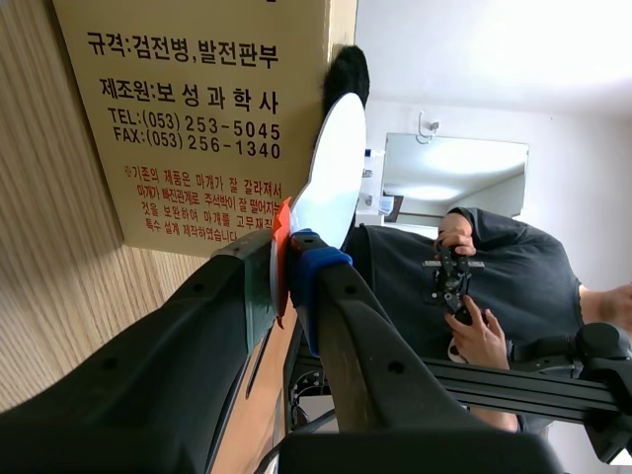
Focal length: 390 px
Taking depth into account, what's the distance between pixel (x=229, y=153) and pixel (x=121, y=53)? Measure in millimeters. Leave out the unit.
54
I'd like the distance from the camera to pixel (x=596, y=374). Measure in millimeters. Leave out the unit.
792
Estimate the distance from the camera to pixel (x=26, y=219). Measure in millimeters. Leave out the unit.
145
Which of the two, pixel (x=229, y=153) or pixel (x=471, y=96), is further from the camera?
pixel (x=471, y=96)
distance from camera to pixel (x=210, y=187)? Measure in millimeters. Leave out the unit.
173
Which is further into the scene, pixel (x=501, y=137) or pixel (x=121, y=53)?
pixel (x=501, y=137)
